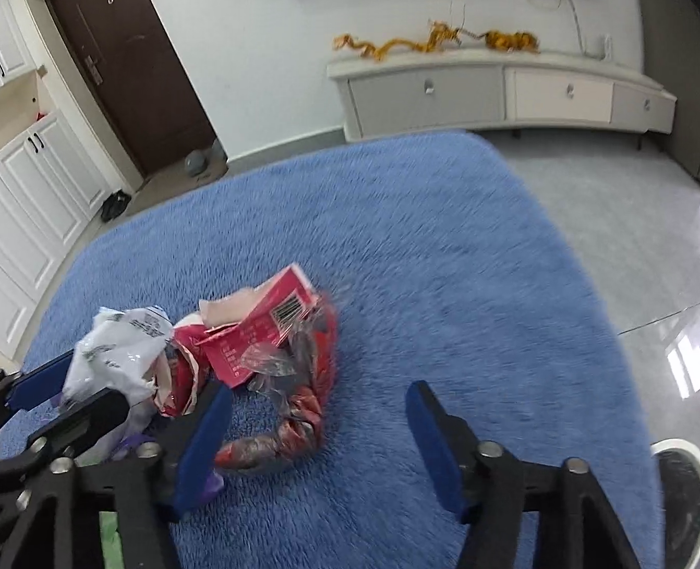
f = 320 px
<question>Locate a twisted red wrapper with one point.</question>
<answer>(303,411)</answer>
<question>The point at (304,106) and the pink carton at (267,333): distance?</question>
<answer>136.5cm</answer>
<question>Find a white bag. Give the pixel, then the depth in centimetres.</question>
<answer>(121,353), 12.9cm</answer>
